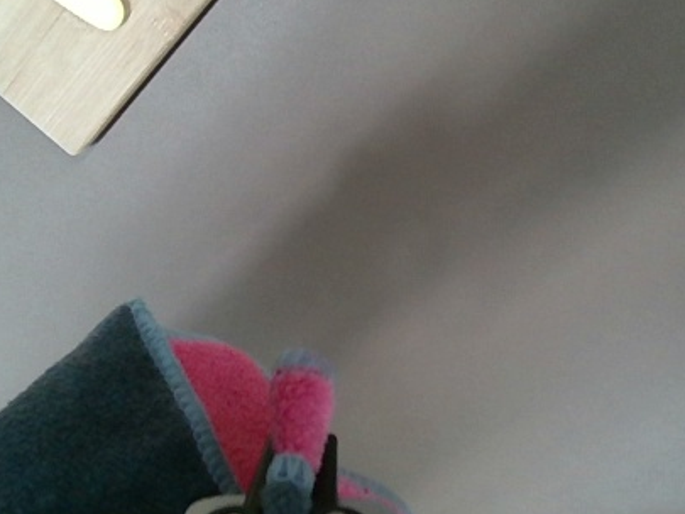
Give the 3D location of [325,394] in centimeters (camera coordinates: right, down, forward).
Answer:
(-0.4, 3.5, 16.9)

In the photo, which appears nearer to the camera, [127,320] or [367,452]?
[127,320]

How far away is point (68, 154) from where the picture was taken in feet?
1.351

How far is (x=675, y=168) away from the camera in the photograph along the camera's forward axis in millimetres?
377

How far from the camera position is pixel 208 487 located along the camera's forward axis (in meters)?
0.164

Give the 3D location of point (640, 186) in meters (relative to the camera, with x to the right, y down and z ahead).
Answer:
(0.177, -0.042, 0.384)

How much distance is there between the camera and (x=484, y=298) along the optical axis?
429 millimetres

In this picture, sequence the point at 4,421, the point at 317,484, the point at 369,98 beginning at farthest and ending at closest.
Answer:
the point at 369,98 → the point at 4,421 → the point at 317,484

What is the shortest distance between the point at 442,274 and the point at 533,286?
59mm

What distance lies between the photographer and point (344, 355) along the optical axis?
46.0 cm

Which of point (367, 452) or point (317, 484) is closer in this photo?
point (317, 484)

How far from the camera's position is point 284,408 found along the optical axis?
15.8cm

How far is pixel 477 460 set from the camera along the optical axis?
491 millimetres

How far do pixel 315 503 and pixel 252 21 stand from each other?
30.0 cm

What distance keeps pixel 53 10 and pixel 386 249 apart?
0.238 metres

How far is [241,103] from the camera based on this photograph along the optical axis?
38.6cm

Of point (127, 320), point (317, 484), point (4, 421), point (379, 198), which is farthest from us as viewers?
point (379, 198)

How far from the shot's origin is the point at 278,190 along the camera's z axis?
0.409m

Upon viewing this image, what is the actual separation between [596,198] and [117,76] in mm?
290

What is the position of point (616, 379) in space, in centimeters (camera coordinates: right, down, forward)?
(18.7, 8.4, 44.7)

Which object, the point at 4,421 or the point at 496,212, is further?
the point at 496,212

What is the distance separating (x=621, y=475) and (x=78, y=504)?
0.438 meters

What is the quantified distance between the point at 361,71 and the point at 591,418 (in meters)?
0.290
